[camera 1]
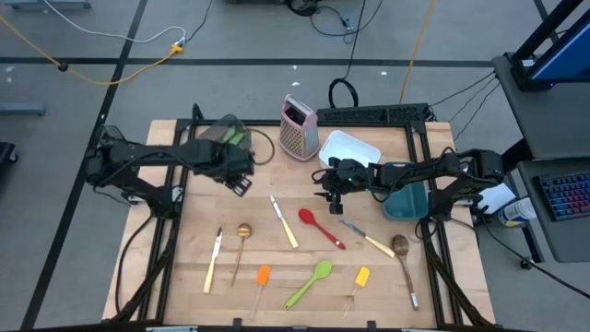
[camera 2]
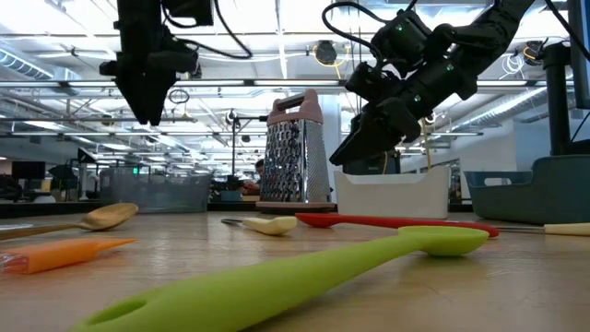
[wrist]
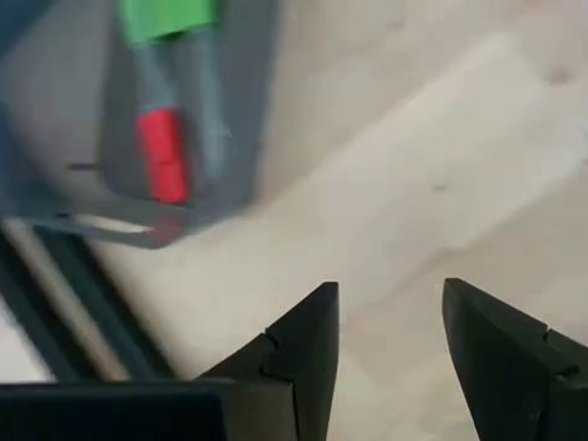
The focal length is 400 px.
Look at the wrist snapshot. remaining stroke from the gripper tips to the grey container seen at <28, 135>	0.194 meters
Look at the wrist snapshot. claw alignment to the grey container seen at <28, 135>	0.245 meters to the left; 0.019 meters up
